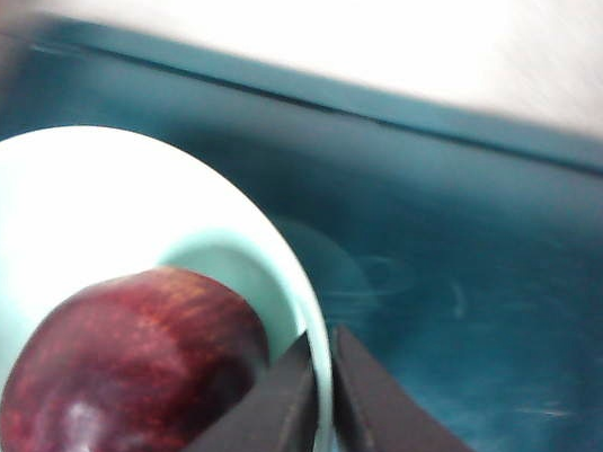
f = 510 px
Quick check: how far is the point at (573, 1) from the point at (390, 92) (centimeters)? 7.5 centimeters
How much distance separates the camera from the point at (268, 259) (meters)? 0.130 meters
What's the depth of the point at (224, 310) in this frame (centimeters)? 12.7 centimeters
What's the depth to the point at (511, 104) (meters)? 0.179 meters
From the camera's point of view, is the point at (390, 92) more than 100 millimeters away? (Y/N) Y
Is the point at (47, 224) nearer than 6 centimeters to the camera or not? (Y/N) N
